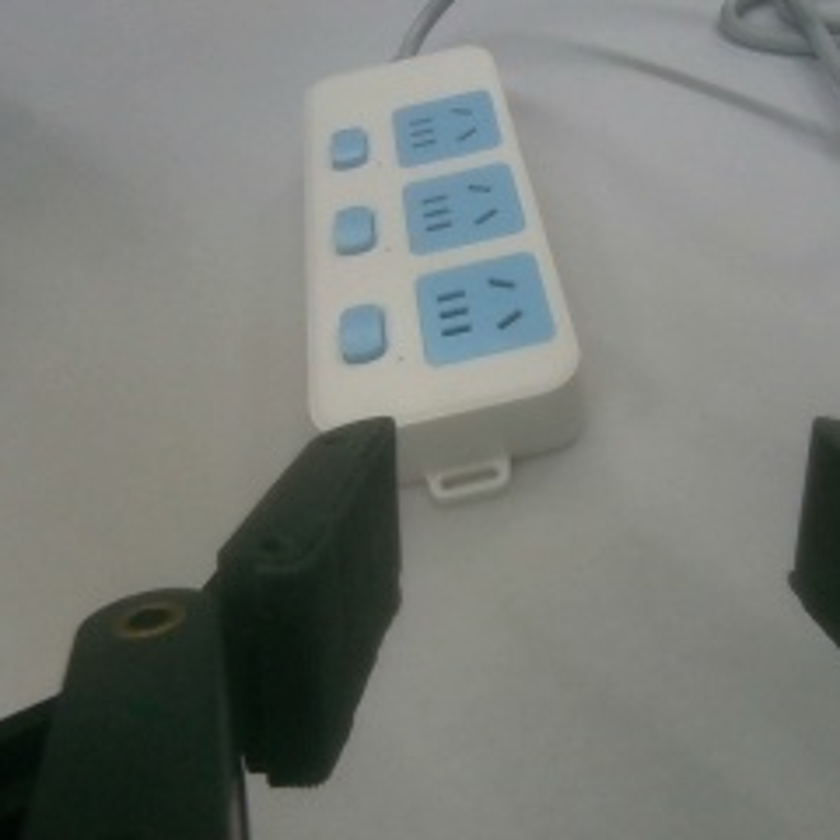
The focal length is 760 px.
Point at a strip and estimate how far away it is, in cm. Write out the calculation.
Location: (435, 253)
Opposite edges: (305, 282), (553, 267)
Size in pixels = √((553 - 305)² + (282 - 267)²) = 248 px
True size ≈ 7.2 cm
Distance from the camera = focal length × true size / size in pixels = 760 × 7.2 / 248 = 22.1 cm
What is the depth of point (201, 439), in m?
0.23
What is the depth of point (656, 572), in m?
0.19
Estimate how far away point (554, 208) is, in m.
0.27
